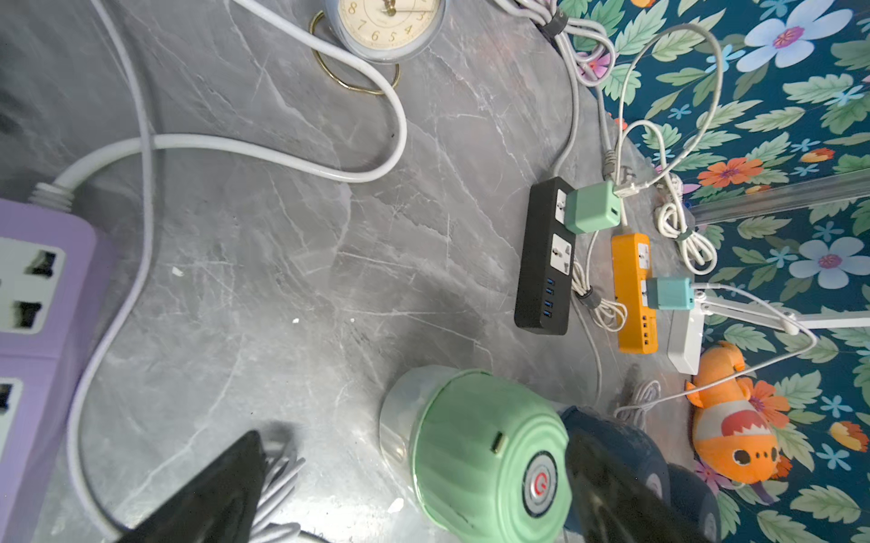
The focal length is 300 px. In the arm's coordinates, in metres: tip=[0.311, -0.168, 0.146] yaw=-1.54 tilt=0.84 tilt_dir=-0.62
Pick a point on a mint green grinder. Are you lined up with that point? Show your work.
Mint green grinder: pixel (472, 434)
Spot straight below the gripper: (309, 383)
Error right in the image ≈ 0.057 m
Error up in the image ≈ -0.016 m
Image right, in the arm's axes = (cos(yaw), sin(yaw)) = (cos(-1.54), sin(-1.54)) = (0.031, -1.000)
Image up, in the arm's axes = (-sin(yaw), cos(yaw)) = (1.000, 0.031)
Move = error right × image right + error up × image up = 0.057 × (0.031, -1.000) + (-0.016) × (1.000, 0.031) = (-0.014, -0.057) m
Target = tip + move = (0.311, -0.168) + (-0.014, -0.057) = (0.297, -0.225) m
Distance to move = √((-0.014)² + (-0.057)²) = 0.059 m
Lined up (within 0.02 m)? 0.059 ≥ 0.02, so no
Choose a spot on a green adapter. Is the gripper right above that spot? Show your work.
Green adapter: pixel (593, 208)
Spot straight below the gripper: (309, 383)
Error right in the image ≈ 0.253 m
Error up in the image ≈ 0.145 m
Image right, in the arm's axes = (cos(yaw), sin(yaw)) = (cos(-1.54), sin(-1.54)) = (0.031, -1.000)
Image up, in the arm's axes = (-sin(yaw), cos(yaw)) = (1.000, 0.031)
Move = error right × image right + error up × image up = 0.253 × (0.031, -1.000) + 0.145 × (1.000, 0.031) = (0.153, -0.249) m
Target = tip + move = (0.311, -0.168) + (0.153, -0.249) = (0.464, -0.417) m
Distance to move = √(0.153² + (-0.249)²) = 0.292 m
Lined up (within 0.02 m)? 0.292 ≥ 0.02, so no
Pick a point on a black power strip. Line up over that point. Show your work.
Black power strip: pixel (542, 308)
Spot straight below the gripper: (309, 383)
Error right in the image ≈ 0.211 m
Error up in the image ≈ 0.052 m
Image right, in the arm's axes = (cos(yaw), sin(yaw)) = (cos(-1.54), sin(-1.54)) = (0.031, -1.000)
Image up, in the arm's axes = (-sin(yaw), cos(yaw)) = (1.000, 0.031)
Move = error right × image right + error up × image up = 0.211 × (0.031, -1.000) + 0.052 × (1.000, 0.031) = (0.059, -0.209) m
Target = tip + move = (0.311, -0.168) + (0.059, -0.209) = (0.370, -0.377) m
Distance to move = √(0.059² + (-0.209)²) = 0.217 m
Lined up already (within 0.02 m)? 0.217 ≥ 0.02, so no
